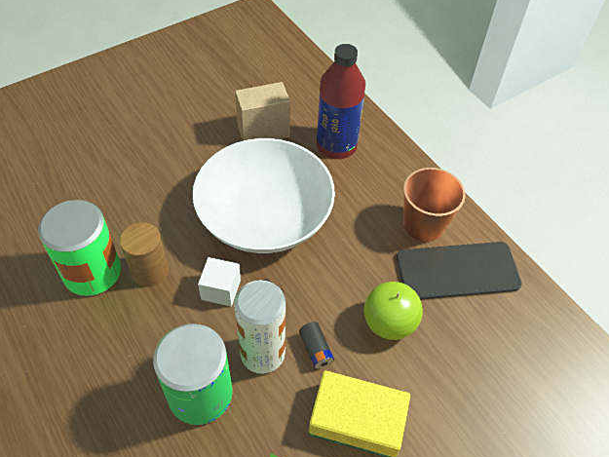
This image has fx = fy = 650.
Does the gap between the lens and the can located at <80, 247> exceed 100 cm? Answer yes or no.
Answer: no
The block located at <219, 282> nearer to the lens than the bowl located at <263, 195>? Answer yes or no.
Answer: yes
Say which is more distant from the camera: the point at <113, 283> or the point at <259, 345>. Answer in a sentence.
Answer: Of the point at <113, 283> and the point at <259, 345>, the camera is farther from the point at <113, 283>.
